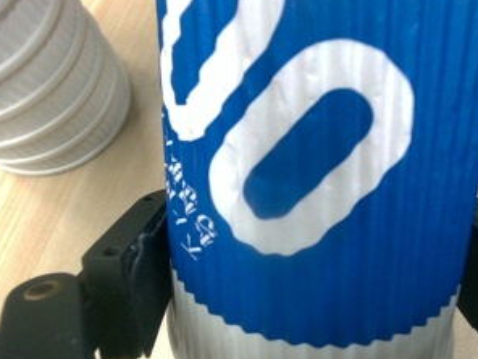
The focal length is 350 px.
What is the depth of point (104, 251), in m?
0.07
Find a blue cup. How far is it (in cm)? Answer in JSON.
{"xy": [315, 168], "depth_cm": 4.6}
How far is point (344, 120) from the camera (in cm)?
4.5
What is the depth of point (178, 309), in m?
0.07
